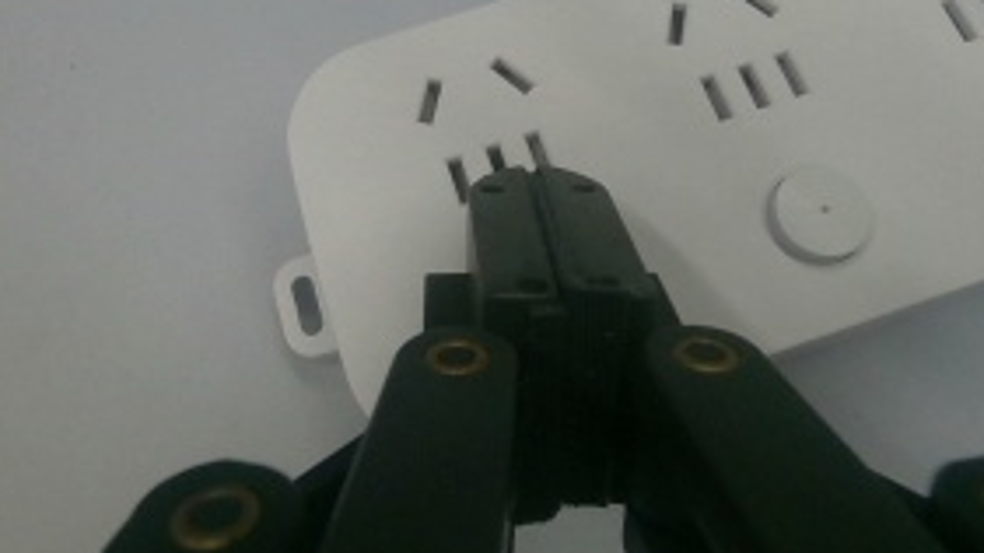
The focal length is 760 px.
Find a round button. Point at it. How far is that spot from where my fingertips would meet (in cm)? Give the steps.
Where the fingertips would meet: pixel (507, 229), depth ≈ 11.2 cm
Round button: pixel (821, 218), depth ≈ 11.0 cm
Forward = object depth - fingertip depth = 11.0 - 11.2 = -0.2 cm
Right of the fingertips ≈ 4.5 cm
Down from the fingertips ≈ -0.2 cm
Distance = sqrt(forward^2 + right^2 + down^2) = sqrt((-0.2)^2 + 4.5^2 + (-0.2)^2) = 4.5 cm
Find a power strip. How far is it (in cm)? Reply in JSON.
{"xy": [863, 92], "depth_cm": 11.7}
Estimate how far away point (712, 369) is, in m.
0.068
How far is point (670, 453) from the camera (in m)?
0.065
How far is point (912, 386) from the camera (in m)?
0.132
